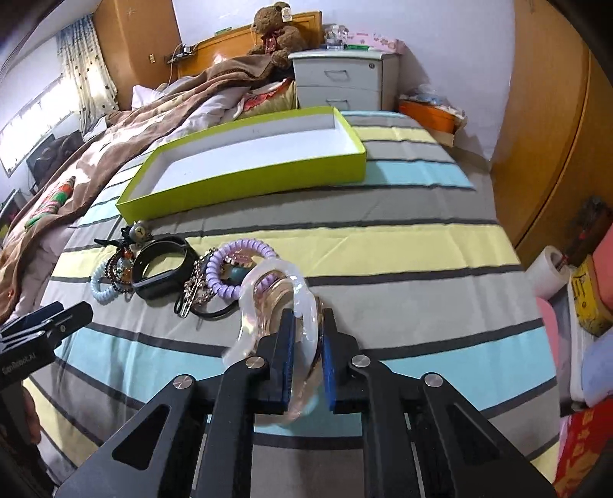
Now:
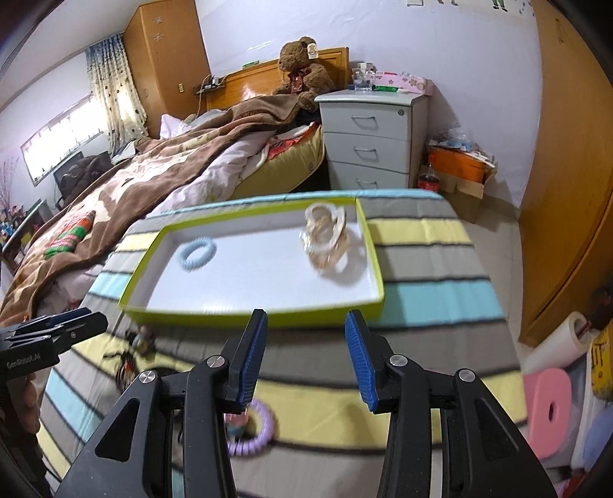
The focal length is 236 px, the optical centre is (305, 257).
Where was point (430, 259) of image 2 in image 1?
[401, 149]
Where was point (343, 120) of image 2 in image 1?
[315, 74]
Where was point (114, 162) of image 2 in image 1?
[86, 139]
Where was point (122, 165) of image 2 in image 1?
[94, 139]
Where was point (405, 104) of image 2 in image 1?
[376, 58]
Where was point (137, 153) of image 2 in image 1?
[109, 126]
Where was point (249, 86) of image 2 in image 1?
[221, 53]
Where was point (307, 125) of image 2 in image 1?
[280, 82]
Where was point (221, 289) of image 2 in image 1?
hidden
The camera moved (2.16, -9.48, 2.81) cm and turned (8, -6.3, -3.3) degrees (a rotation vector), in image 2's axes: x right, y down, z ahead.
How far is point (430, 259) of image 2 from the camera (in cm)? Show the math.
Match in image 1: (401, 149)
Lens distortion: too large to triangulate
Depth ≈ 22.9 cm
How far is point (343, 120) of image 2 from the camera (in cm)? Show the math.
Match in image 1: (315, 74)
Lens distortion: too large to triangulate
Depth ≈ 82.9 cm
